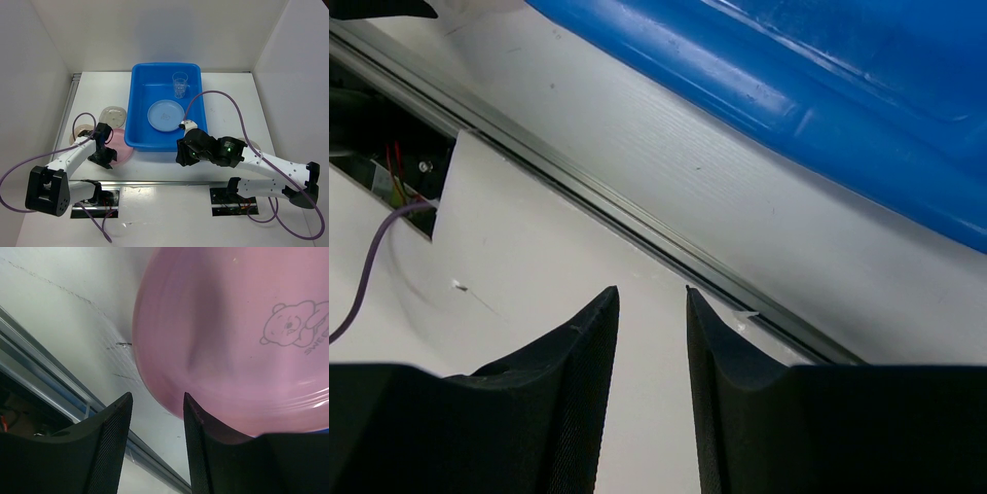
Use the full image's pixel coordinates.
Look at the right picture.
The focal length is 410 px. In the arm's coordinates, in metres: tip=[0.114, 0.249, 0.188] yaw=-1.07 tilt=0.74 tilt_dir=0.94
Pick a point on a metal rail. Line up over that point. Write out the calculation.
Metal rail: at (638, 221)
Where the gripper would land: (745, 223)
Offset right in the image: about -0.089 m
Offset up in the image: about -0.004 m
Image right, in the arm's axes = (cos(yaw), sin(yaw)) = (cos(-1.07), sin(-1.07)) = (0.480, -0.877)
Image up, in the arm's axes = (-sin(yaw), cos(yaw)) = (0.877, 0.480)
Move = offset right * image right + offset up * image up = -0.089 * (0.480, -0.877) + (-0.004) * (0.877, 0.480) = (-0.046, 0.076) m
Target = tip + move = (0.114, 0.249) + (-0.046, 0.076) = (0.068, 0.325) m
Length of the move = sqrt((-0.046)^2 + 0.076^2) = 0.089 m
Lined up already (within 0.02 m)? 0.089 >= 0.02, so no
